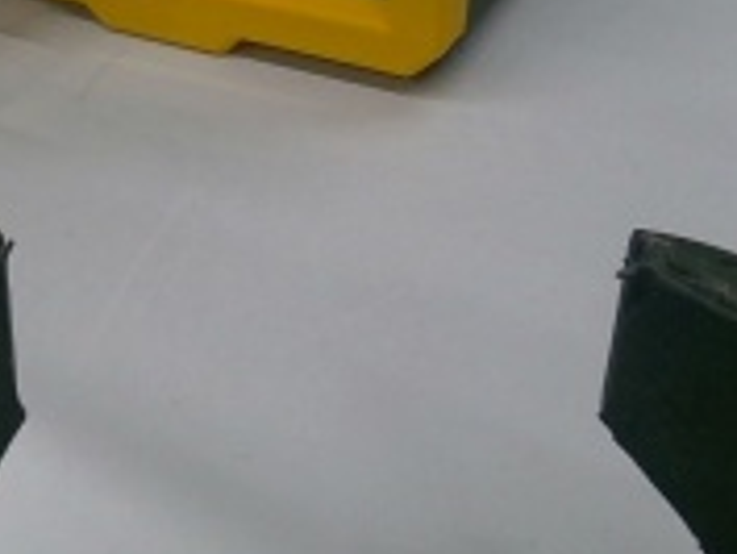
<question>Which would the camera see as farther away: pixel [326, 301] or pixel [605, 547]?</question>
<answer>pixel [326, 301]</answer>
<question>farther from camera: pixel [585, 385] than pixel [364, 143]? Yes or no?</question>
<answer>No.</answer>
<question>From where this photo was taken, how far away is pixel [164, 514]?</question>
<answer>The depth is 17.7 cm.</answer>
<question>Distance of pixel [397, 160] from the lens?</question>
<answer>Close to 25.4 cm.</answer>
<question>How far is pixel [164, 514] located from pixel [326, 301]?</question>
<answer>Just about 6.5 cm.</answer>
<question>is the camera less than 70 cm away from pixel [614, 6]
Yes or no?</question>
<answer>Yes.</answer>
